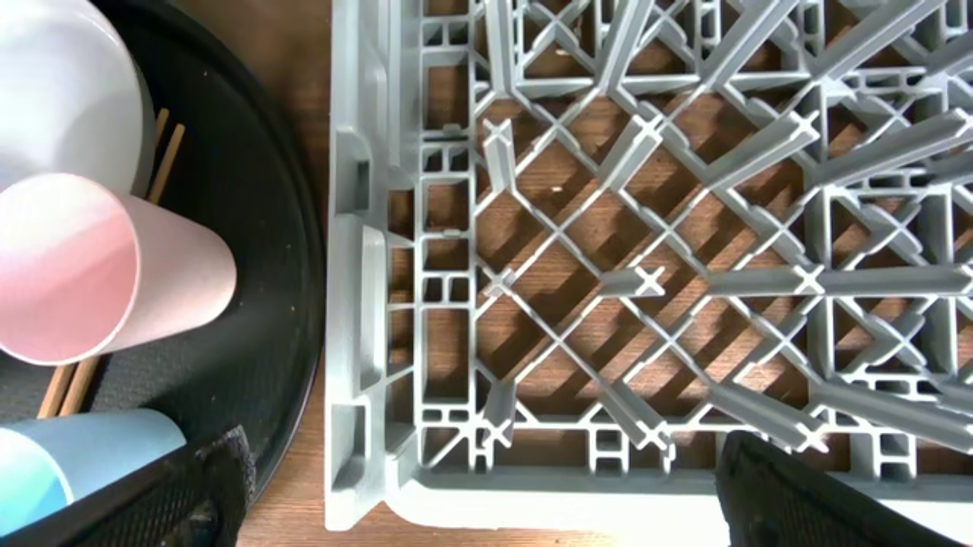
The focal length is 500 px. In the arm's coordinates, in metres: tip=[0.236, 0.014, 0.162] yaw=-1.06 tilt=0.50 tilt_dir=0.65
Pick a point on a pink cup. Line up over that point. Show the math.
Pink cup: pixel (91, 274)
Going straight down, the gripper lands at: (507, 357)
Error right in the picture ≈ -0.208 m
Error up in the picture ≈ 0.041 m
Picture right, in the arm's axes = (cos(yaw), sin(yaw)) = (cos(-1.06), sin(-1.06)) = (0.489, -0.872)
Picture up, in the arm's axes = (-sin(yaw), cos(yaw)) = (0.872, 0.489)
Move = error right × picture right + error up × picture up = -0.208 × (0.489, -0.872) + 0.041 × (0.872, 0.489) = (-0.066, 0.201) m
New position = tip + move = (0.236, 0.014) + (-0.066, 0.201) = (0.170, 0.215) m
Distance to move = √((-0.066)² + 0.201²) = 0.212 m
Lined up before the move (within 0.02 m)? 0.212 ≥ 0.02, so no
